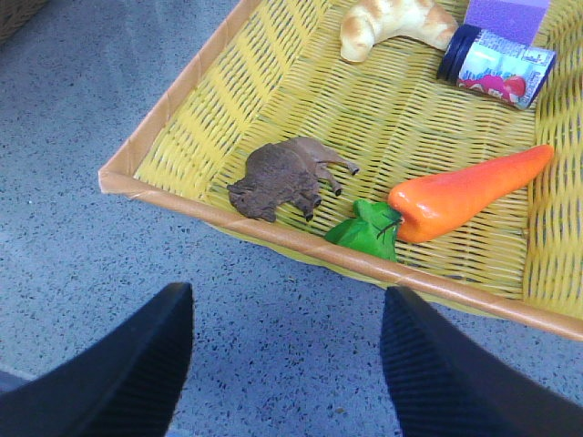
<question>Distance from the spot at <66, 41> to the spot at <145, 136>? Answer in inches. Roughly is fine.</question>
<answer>9 inches</answer>
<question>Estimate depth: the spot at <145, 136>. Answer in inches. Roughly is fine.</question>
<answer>11 inches</answer>
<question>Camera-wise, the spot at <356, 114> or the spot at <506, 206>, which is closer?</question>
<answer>The spot at <506, 206></answer>
